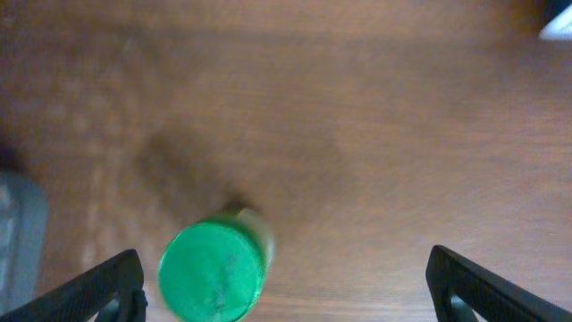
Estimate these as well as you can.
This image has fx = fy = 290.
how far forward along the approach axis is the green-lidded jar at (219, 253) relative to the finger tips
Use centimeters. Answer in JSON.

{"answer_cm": 6.3}

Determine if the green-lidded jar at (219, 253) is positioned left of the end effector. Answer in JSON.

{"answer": true}

